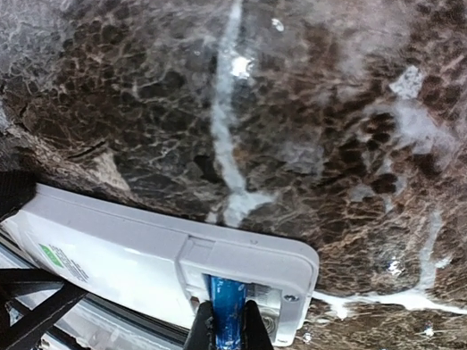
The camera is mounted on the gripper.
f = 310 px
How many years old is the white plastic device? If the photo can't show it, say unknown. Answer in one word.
Unknown.
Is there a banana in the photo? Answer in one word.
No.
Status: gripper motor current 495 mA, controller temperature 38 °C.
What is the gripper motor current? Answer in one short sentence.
The gripper motor current is 495 mA.
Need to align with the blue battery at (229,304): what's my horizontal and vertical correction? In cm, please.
right: 0.0 / up: 1.5
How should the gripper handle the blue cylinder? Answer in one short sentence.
Grip it gently around its sides so that its casing isn't crushed or pierced.
